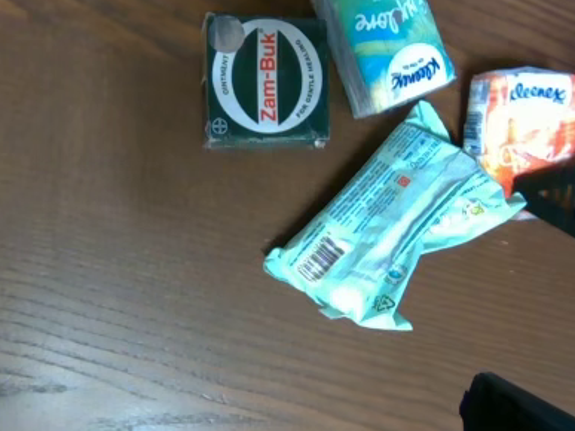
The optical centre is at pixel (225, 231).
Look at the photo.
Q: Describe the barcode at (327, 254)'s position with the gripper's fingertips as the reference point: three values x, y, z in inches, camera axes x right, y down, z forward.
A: (2.0, -0.9, 5.9)
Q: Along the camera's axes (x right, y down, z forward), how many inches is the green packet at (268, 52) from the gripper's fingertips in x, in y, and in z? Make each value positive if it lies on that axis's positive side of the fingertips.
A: (0.8, -4.8, 5.6)
